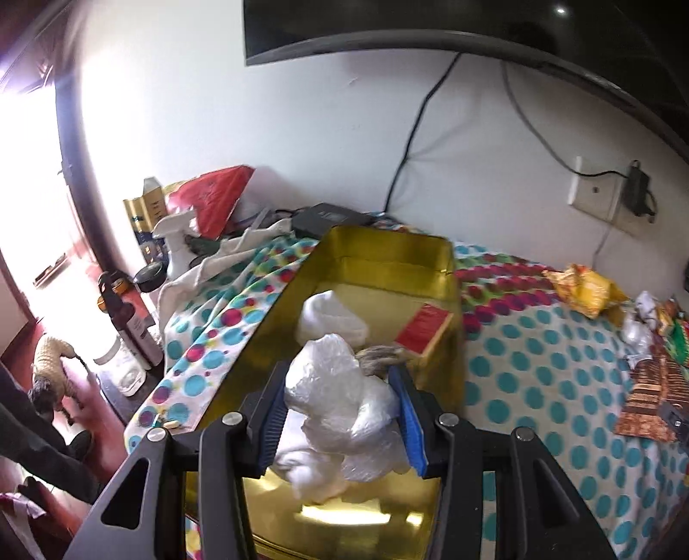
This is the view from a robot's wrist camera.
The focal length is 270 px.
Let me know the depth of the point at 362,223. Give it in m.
About 0.420 m.

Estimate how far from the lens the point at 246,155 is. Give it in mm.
About 489 mm from the camera.

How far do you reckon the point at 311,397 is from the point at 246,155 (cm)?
55.8 cm or so.

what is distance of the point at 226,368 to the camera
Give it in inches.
Roughly 9.1 in.

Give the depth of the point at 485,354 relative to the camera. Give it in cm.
Approximately 23.3 cm.

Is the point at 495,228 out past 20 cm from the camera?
yes

